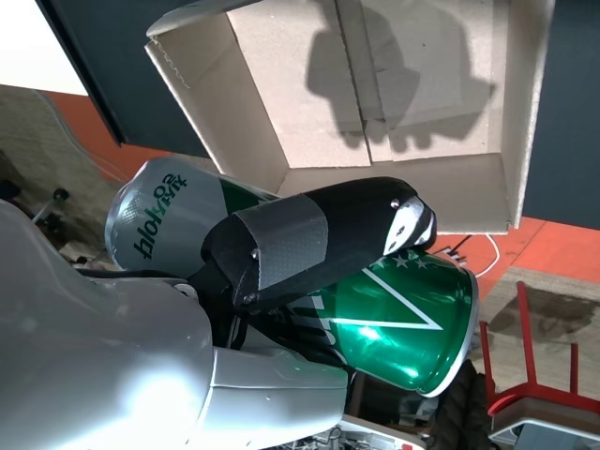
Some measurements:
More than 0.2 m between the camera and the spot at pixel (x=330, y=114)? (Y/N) Y
